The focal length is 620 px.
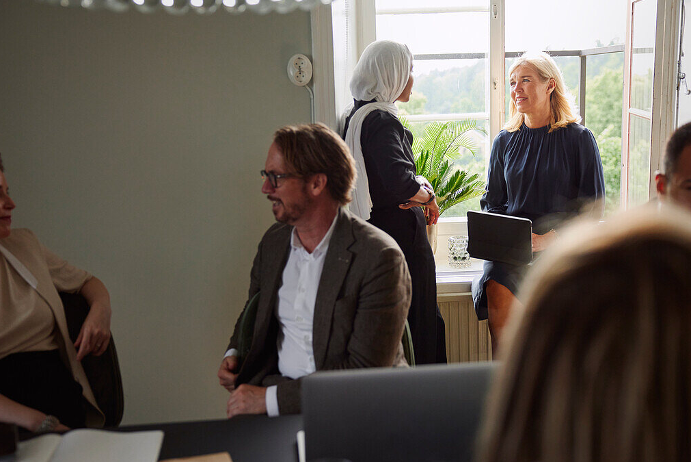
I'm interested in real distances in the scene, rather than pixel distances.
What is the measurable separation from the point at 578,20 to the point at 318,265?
7.89ft

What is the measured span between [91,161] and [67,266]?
2.44 feet

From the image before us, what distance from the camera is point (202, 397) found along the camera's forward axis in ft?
8.67

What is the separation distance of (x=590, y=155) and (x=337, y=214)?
1460 millimetres

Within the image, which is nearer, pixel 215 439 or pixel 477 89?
pixel 215 439

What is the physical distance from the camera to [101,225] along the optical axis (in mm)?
2548

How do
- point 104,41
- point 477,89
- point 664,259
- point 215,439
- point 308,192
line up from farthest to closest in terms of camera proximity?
point 477,89, point 104,41, point 308,192, point 215,439, point 664,259

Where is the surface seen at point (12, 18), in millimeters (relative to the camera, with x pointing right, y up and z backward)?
(-1303, 830, -2450)

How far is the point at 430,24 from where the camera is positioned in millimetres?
3246

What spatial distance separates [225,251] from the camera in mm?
2581

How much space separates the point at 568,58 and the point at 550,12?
0.90 ft

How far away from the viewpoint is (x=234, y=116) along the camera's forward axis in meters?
2.52

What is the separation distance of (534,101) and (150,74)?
1.67 meters

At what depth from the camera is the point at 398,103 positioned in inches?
130

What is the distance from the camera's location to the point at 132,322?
102 inches

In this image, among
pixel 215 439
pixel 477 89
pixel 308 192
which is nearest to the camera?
pixel 215 439

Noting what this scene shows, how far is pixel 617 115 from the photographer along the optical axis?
3532 millimetres

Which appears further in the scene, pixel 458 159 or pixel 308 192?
pixel 458 159

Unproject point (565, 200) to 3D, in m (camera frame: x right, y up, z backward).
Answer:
(0.96, 0.13, -2.68)

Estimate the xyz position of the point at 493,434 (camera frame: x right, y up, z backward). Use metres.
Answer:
(0.09, -0.13, -0.38)

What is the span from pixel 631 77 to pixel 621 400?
3.26 metres

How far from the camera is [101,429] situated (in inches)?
43.7

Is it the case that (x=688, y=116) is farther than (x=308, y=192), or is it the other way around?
(x=688, y=116)
